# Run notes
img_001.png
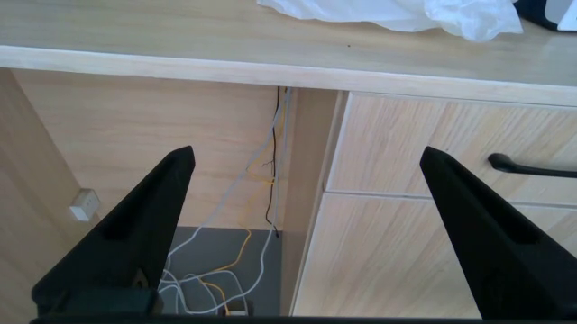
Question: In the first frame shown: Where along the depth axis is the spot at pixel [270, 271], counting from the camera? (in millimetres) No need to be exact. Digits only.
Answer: 1077

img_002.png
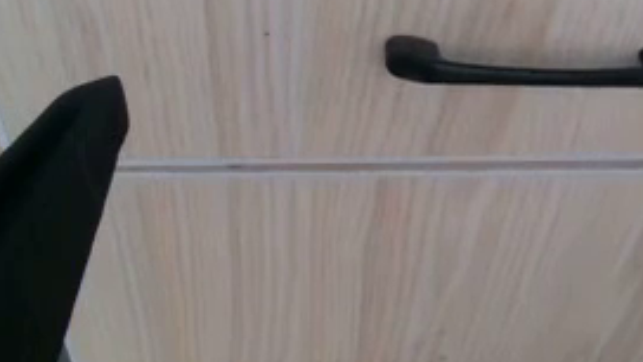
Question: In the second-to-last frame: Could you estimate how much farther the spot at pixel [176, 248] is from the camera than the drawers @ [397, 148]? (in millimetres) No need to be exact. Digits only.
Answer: 842

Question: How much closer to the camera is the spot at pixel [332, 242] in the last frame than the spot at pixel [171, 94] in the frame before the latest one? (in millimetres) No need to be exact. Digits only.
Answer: 408

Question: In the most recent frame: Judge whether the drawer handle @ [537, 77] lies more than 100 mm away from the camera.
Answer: yep

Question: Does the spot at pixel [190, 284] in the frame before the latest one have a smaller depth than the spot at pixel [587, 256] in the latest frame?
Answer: nope

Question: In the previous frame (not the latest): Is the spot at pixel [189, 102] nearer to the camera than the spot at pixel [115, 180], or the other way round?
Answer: spot at pixel [189, 102]

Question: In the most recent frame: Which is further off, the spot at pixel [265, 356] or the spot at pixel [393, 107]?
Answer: spot at pixel [265, 356]

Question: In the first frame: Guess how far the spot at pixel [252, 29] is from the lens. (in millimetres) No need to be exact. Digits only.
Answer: 281

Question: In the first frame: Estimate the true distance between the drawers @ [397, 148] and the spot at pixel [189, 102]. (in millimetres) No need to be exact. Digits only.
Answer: 653

